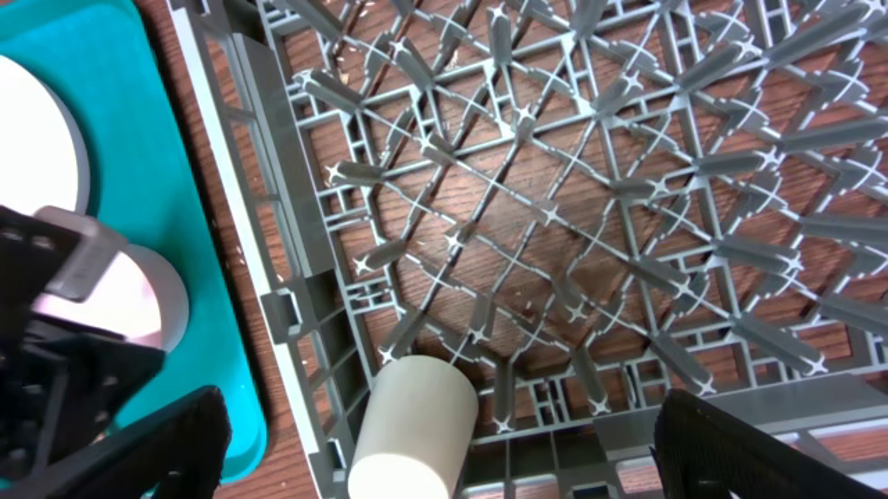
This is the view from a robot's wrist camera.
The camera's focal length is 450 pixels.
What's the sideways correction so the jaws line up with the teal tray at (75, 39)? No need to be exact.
Left: 12 inches
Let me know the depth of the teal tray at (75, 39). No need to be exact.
~14 inches
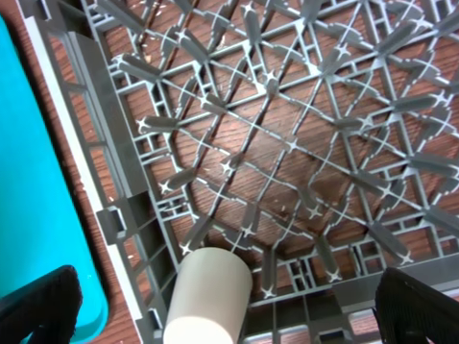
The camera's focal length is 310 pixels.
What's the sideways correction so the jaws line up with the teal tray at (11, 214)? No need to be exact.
Left: 10 inches
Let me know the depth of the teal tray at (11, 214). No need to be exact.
~15 inches
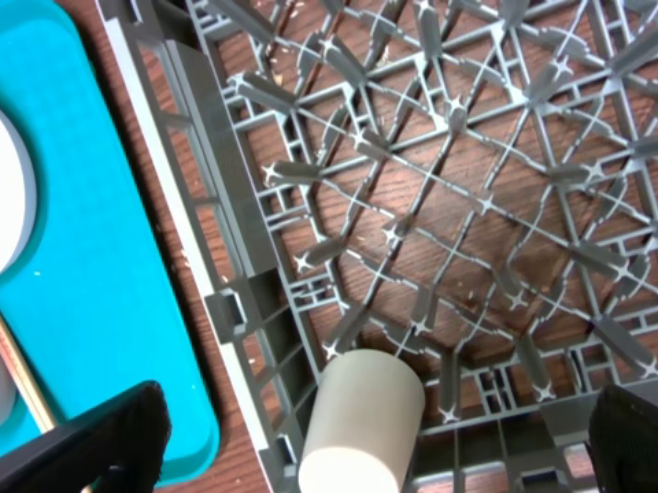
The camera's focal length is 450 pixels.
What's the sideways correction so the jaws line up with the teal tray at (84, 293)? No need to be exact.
Left: 10 inches
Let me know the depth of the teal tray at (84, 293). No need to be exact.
~15 inches
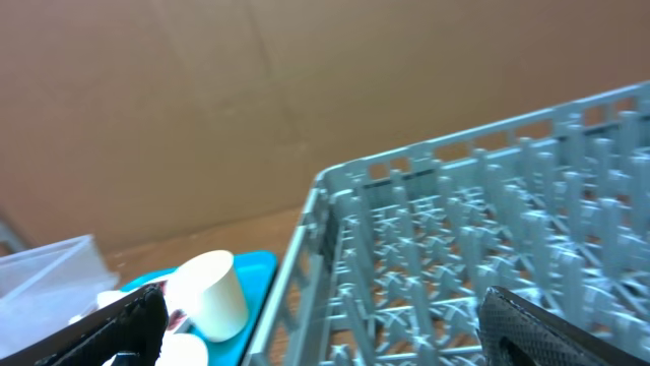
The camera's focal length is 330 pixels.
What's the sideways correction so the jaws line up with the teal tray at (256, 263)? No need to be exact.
Left: 4 inches
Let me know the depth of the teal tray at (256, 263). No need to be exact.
~20 inches
